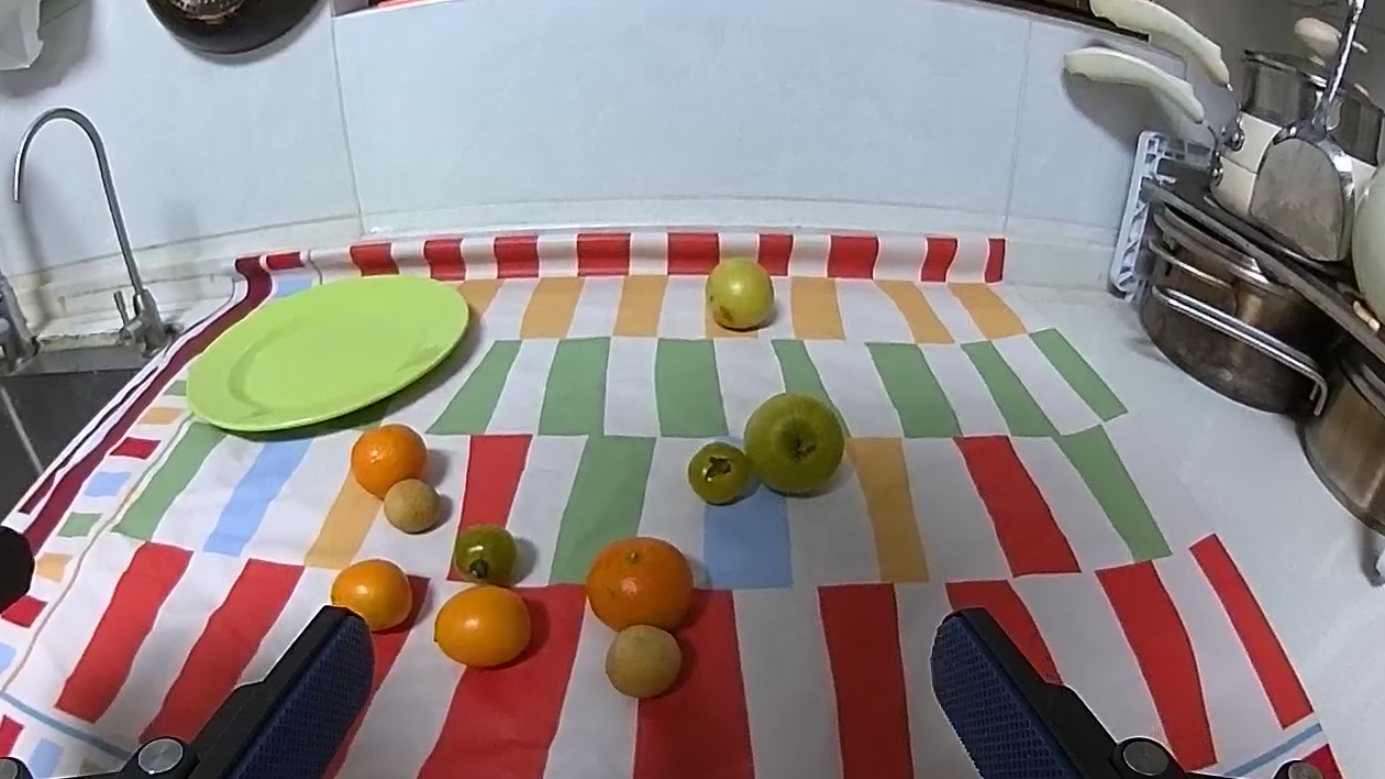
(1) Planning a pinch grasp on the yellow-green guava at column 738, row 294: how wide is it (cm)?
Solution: 4.8 cm or so.
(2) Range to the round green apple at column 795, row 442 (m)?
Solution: It's roughly 0.319 m from the lens.
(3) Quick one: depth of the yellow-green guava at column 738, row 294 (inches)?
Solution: The yellow-green guava at column 738, row 294 sits about 18.2 in away.
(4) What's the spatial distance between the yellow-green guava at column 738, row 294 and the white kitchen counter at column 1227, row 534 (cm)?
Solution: About 36.3 cm apart.
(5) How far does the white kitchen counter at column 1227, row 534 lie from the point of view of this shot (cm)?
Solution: I'd estimate 28.7 cm.
